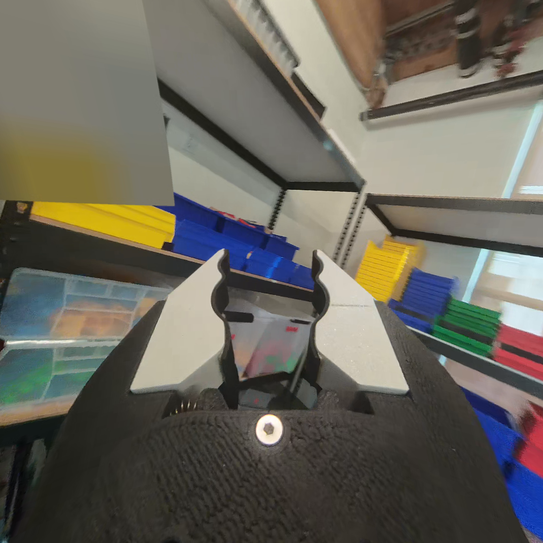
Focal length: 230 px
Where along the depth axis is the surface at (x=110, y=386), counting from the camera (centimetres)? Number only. 6.3
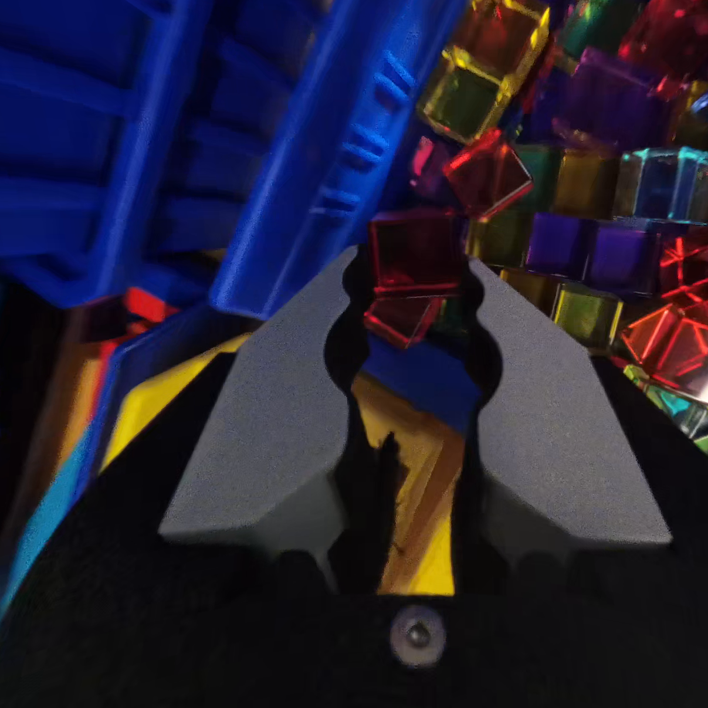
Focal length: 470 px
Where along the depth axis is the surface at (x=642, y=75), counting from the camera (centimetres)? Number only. 14.0
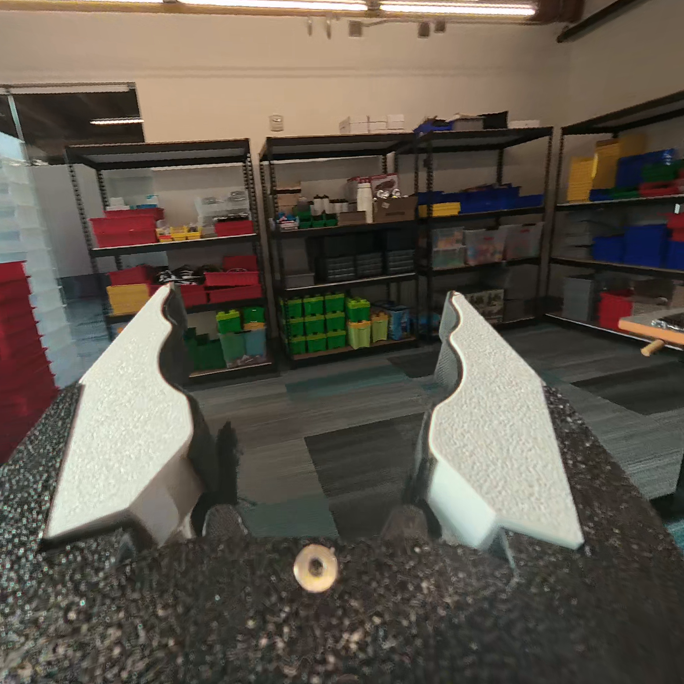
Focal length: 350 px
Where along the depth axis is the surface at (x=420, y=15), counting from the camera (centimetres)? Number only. 309.1
